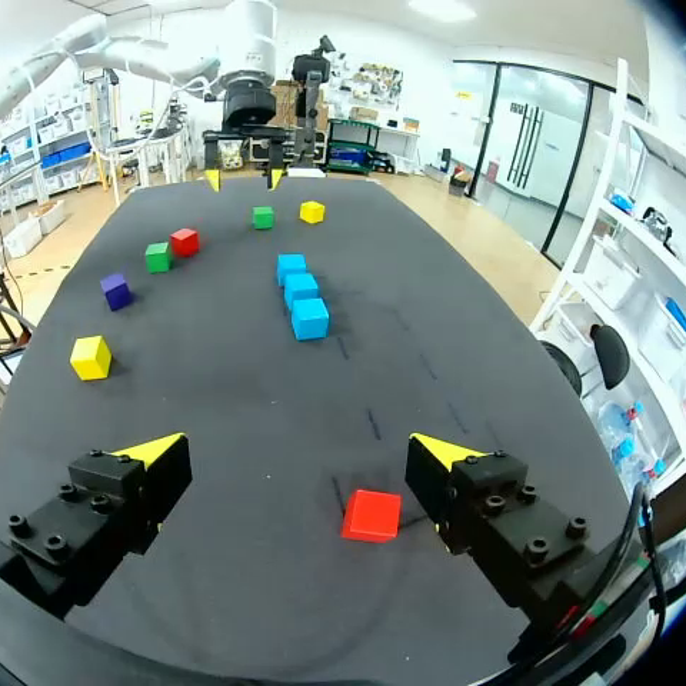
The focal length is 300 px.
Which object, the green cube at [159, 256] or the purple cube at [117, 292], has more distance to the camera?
The green cube, I'd say.
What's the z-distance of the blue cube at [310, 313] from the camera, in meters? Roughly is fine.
0.29 meters from the camera.
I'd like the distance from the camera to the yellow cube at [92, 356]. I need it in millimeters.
I'd say 221 millimeters.
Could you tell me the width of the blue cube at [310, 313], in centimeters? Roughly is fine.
4 centimeters, roughly.
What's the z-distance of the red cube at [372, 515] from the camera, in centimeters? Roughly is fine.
16 centimeters from the camera.
